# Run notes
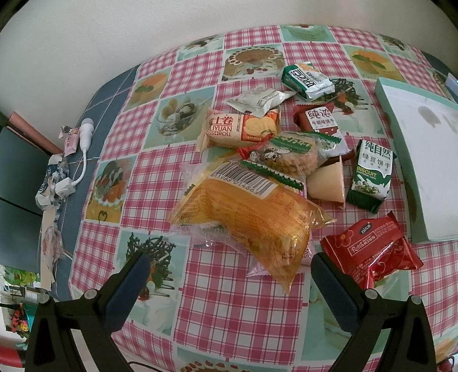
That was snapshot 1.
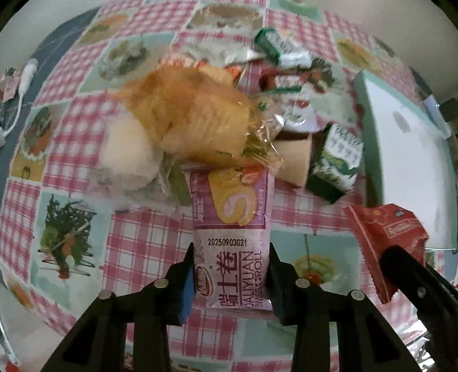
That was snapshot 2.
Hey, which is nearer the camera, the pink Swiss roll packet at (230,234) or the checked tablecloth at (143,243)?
Looking at the pink Swiss roll packet at (230,234) and the checked tablecloth at (143,243), the camera sits closer to the pink Swiss roll packet.

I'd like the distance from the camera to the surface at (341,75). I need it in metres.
The estimated depth of the surface at (341,75) from the camera is 0.208 meters.

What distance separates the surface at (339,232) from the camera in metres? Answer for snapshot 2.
The surface at (339,232) appears at a camera distance of 0.158 meters.

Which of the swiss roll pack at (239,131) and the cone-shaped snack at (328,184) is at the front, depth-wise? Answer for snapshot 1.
Between the swiss roll pack at (239,131) and the cone-shaped snack at (328,184), the lens is nearest to the cone-shaped snack.

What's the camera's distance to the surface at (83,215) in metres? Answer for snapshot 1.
From where the picture was taken, the surface at (83,215) is about 0.285 meters away.

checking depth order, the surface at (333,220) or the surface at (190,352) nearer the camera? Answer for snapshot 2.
Comparing the surface at (333,220) and the surface at (190,352), the smaller distance from the camera belongs to the surface at (190,352).

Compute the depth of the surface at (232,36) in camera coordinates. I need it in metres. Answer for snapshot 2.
Looking through the camera, the surface at (232,36) is about 0.206 meters away.

